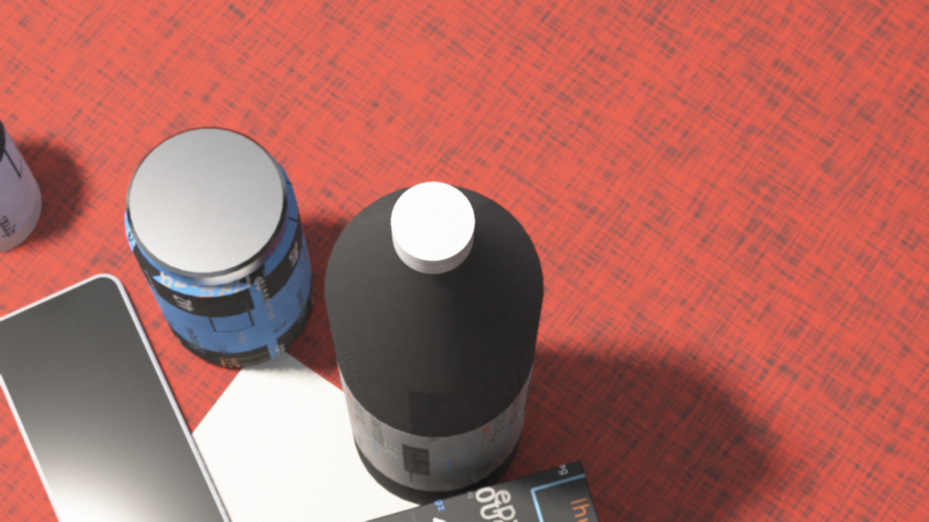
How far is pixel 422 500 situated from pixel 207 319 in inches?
5.77

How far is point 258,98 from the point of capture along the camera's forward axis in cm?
105.4

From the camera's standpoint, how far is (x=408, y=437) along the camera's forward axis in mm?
842

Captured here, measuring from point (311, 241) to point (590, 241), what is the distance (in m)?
0.148

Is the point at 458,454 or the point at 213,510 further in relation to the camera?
the point at 213,510

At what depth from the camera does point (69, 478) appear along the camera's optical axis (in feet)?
3.207

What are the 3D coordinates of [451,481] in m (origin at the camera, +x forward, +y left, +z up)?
(0.925, 0.006, -0.105)

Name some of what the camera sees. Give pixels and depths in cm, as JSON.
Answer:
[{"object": "bottle", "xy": [435, 337], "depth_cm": 74.0}]

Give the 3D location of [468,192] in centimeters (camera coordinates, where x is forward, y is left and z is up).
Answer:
(78.0, -0.2, 2.8)

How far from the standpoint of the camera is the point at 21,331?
1001mm

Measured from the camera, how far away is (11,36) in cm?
106.4

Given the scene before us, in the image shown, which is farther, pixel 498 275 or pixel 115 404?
pixel 115 404

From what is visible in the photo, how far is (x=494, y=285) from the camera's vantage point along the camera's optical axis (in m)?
0.740

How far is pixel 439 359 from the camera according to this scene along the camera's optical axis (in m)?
0.749

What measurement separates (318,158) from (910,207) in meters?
0.318

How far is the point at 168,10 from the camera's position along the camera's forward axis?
1.070 m

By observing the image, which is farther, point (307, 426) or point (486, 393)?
point (307, 426)

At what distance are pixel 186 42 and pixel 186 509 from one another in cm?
26.2
